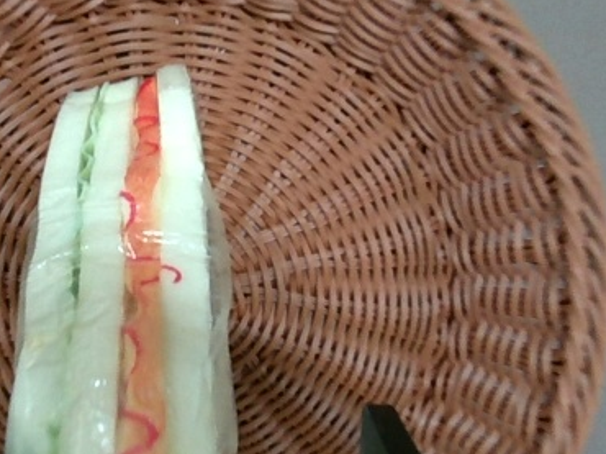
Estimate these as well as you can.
Straight-line distance, the point at (488, 415) to the sandwich near (126, 320): 0.153 meters.
Straight-line distance, the basket near (434, 138) to the point at (56, 428): 0.173 meters.
Straight-line distance, the point at (249, 205) to the point at (31, 90): 0.094 meters.
Straight-line distance, the point at (505, 86) to the point at (153, 131): 0.116 meters.
Of the sandwich near (126, 320) and the point at (488, 415), the one nearer the lens is the sandwich near (126, 320).
From the viewpoint of this photo, the basket near (434, 138) is 0.250 meters away.
